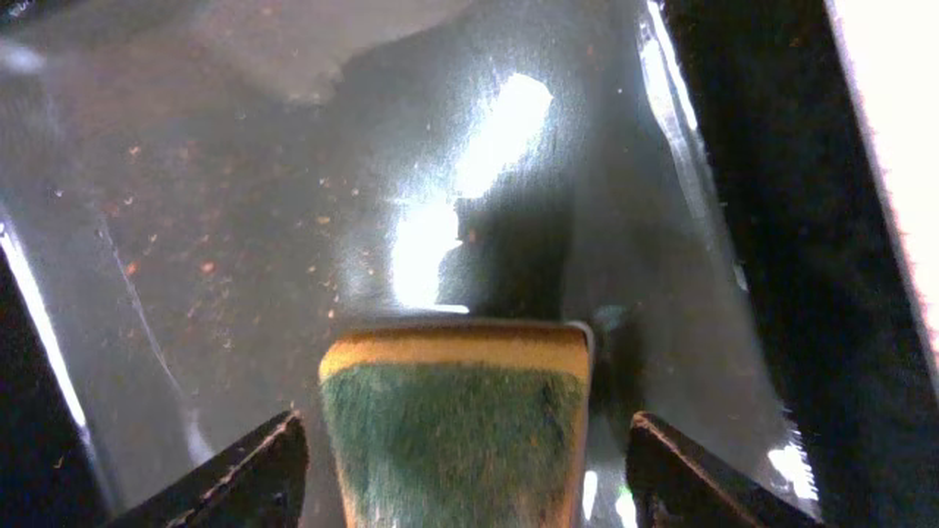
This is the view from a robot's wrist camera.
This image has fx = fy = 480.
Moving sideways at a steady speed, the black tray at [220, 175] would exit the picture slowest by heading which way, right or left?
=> Right
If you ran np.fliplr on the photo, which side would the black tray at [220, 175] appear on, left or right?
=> Right
